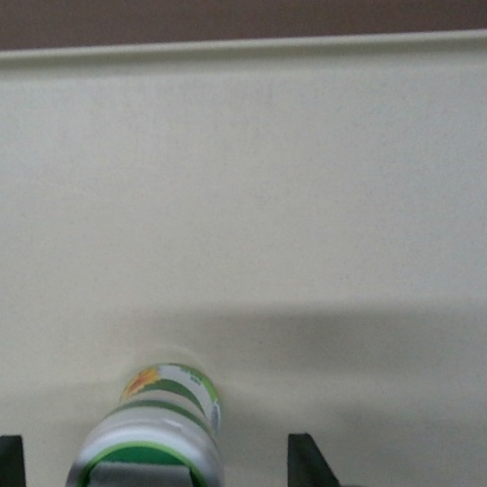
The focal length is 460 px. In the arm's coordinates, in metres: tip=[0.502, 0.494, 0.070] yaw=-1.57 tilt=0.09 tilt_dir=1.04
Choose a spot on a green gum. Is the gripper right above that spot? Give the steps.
Green gum: at (149, 477)
Spot straight below the gripper: (158, 438)
Gap right in the image ≈ -0.001 m
Gap up in the image ≈ -0.008 m
Image right, in the arm's axes = (cos(yaw), sin(yaw)) = (cos(-1.57), sin(-1.57)) = (0.001, -1.000)
Image up, in the arm's axes = (-sin(yaw), cos(yaw)) = (1.000, 0.001)
Move = gap right × image right + gap up × image up = -0.001 × (0.001, -1.000) + (-0.008) × (1.000, 0.001) = (-0.008, 0.001) m
New position = tip + move = (0.502, 0.494) + (-0.008, 0.001) = (0.494, 0.495) m
Distance to move = √((-0.008)² + 0.001²) = 0.008 m
Lined up (within 0.02 m)? 0.008 < 0.02, so yes
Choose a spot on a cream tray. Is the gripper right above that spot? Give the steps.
Cream tray: at (275, 199)
Spot straight below the gripper: (158, 438)
Gap right in the image ≈ 0.048 m
Gap up in the image ≈ 0.088 m
Image right, in the arm's axes = (cos(yaw), sin(yaw)) = (cos(-1.57), sin(-1.57)) = (0.001, -1.000)
Image up, in the arm's axes = (-sin(yaw), cos(yaw)) = (1.000, 0.001)
Move = gap right × image right + gap up × image up = 0.048 × (0.001, -1.000) + 0.088 × (1.000, 0.001) = (0.088, -0.048) m
New position = tip + move = (0.502, 0.494) + (0.088, -0.048) = (0.590, 0.446) m
Distance to move = √(0.088² + (-0.048)²) = 0.100 m
Lined up (within 0.02 m)? 0.100 ≥ 0.02, so no
